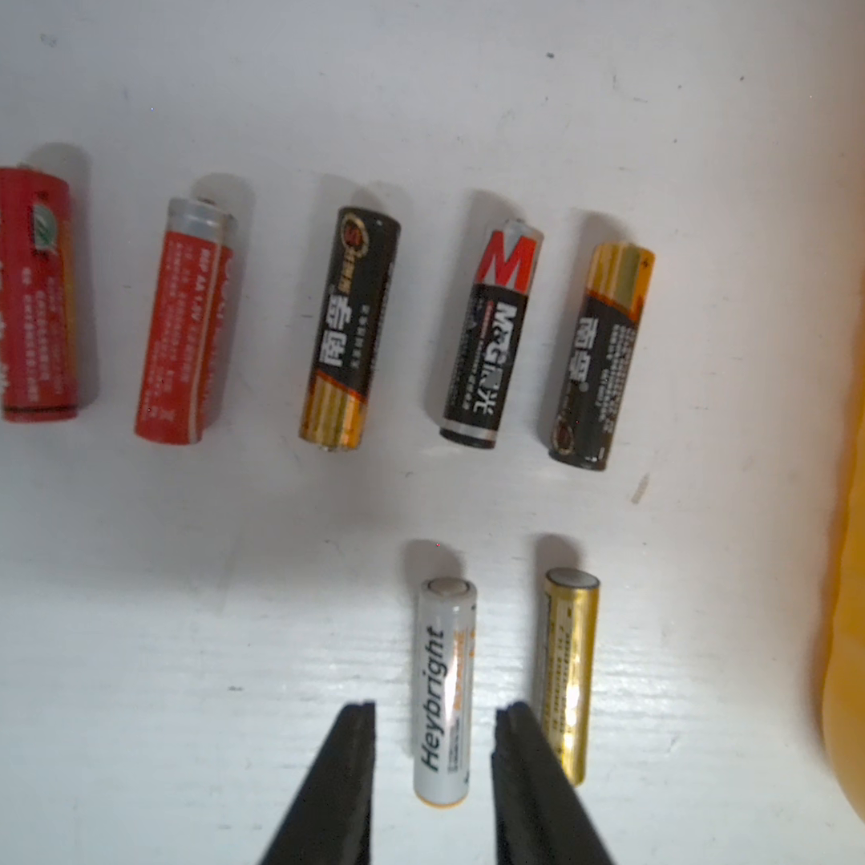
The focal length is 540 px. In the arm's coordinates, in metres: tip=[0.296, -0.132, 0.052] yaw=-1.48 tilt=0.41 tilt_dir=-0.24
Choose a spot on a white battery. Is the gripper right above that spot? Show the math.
White battery: pixel (449, 597)
Where the gripper would land: (422, 642)
Error right in the picture ≈ 0.006 m
Error up in the picture ≈ 0.010 m
Picture right, in the arm's axes = (cos(yaw), sin(yaw)) = (cos(-1.48), sin(-1.48)) = (0.091, -0.996)
Picture up, in the arm's axes = (-sin(yaw), cos(yaw)) = (0.996, 0.091)
Move = error right × picture right + error up × picture up = 0.006 × (0.091, -0.996) + 0.010 × (0.996, 0.091) = (0.011, -0.005) m
New position = tip + move = (0.296, -0.132) + (0.011, -0.005) = (0.307, -0.137) m
Length of the move = √(0.011² + (-0.005)²) = 0.012 m
Lined up (within 0.02 m)? 0.012 < 0.02, so yes
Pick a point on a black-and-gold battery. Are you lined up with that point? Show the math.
Black-and-gold battery: pixel (363, 253)
Where the gripper would land: (422, 642)
Error right in the picture ≈ -0.012 m
Error up in the picture ≈ 0.081 m
Picture right, in the arm's axes = (cos(yaw), sin(yaw)) = (cos(-1.48), sin(-1.48)) = (0.091, -0.996)
Picture up, in the arm's axes = (-sin(yaw), cos(yaw)) = (0.996, 0.091)
Move = error right × picture right + error up × picture up = -0.012 × (0.091, -0.996) + 0.081 × (0.996, 0.091) = (0.080, 0.019) m
New position = tip + move = (0.296, -0.132) + (0.080, 0.019) = (0.376, -0.113) m
Length of the move = √(0.080² + 0.019²) = 0.082 m
Lined up (within 0.02 m)? 0.082 ≥ 0.02, so no
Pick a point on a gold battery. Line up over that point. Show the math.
Gold battery: pixel (571, 591)
Where the gripper would land: (422, 642)
Error right in the picture ≈ 0.036 m
Error up in the picture ≈ 0.010 m
Picture right, in the arm's axes = (cos(yaw), sin(yaw)) = (cos(-1.48), sin(-1.48)) = (0.091, -0.996)
Picture up, in the arm's axes = (-sin(yaw), cos(yaw)) = (0.996, 0.091)
Move = error right × picture right + error up × picture up = 0.036 × (0.091, -0.996) + 0.010 × (0.996, 0.091) = (0.013, -0.035) m
New position = tip + move = (0.296, -0.132) + (0.013, -0.035) = (0.309, -0.167) m
Length of the move = √(0.013² + (-0.035)²) = 0.037 m
Lined up before moving (within 0.02 m)? 0.037 ≥ 0.02, so no
